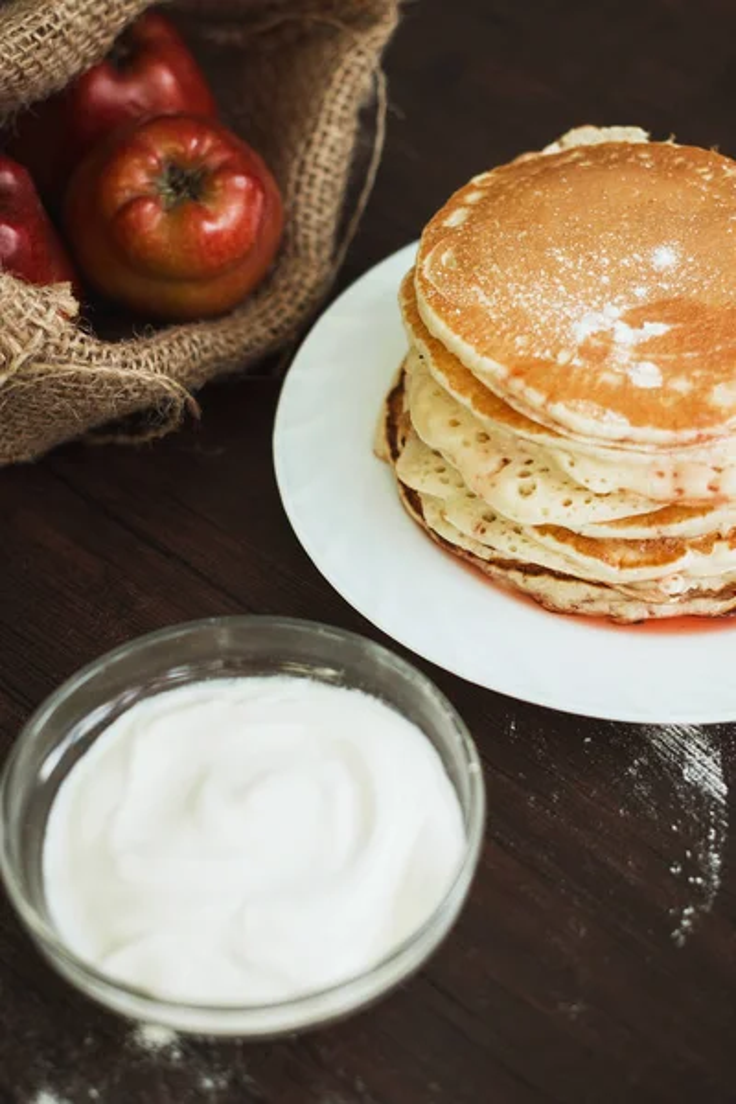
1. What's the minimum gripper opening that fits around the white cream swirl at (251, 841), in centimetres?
10.3 cm
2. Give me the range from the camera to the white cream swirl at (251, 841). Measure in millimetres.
518 mm
